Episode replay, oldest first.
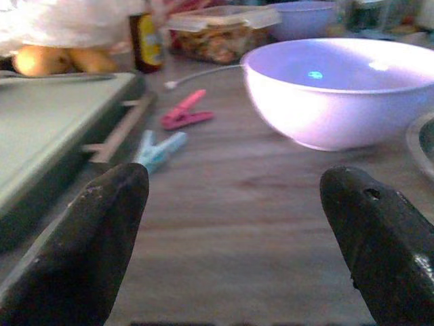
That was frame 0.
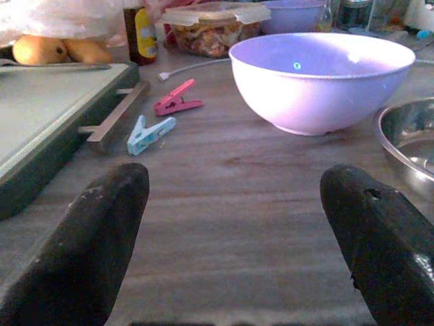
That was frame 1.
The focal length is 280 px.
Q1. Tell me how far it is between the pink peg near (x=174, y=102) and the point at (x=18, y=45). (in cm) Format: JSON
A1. {"result_cm": 26.4}

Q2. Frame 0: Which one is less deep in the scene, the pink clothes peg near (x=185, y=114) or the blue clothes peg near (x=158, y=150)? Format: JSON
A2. {"result": "blue clothes peg"}

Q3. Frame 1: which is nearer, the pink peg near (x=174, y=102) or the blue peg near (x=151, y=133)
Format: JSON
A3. {"result": "blue peg"}

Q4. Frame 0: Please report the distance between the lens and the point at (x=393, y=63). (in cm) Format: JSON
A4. {"result_cm": 22.4}

